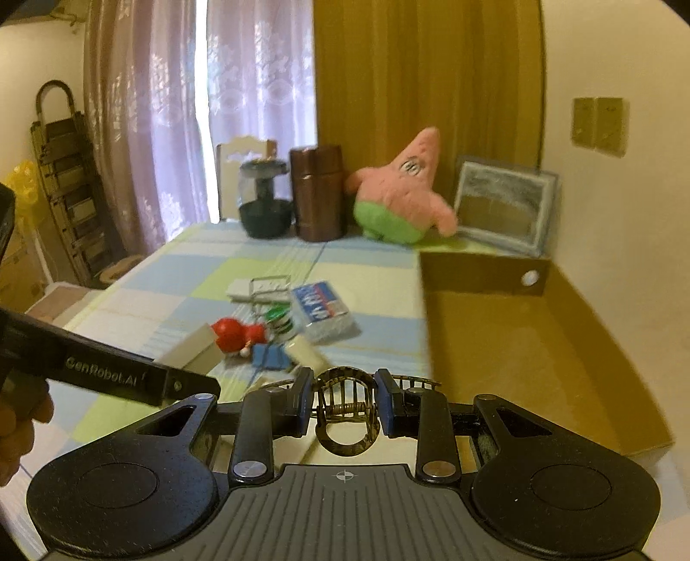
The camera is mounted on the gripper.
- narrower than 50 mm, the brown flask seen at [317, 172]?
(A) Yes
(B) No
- (B) No
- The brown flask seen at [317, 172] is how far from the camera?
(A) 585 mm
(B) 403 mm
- (A) 585 mm
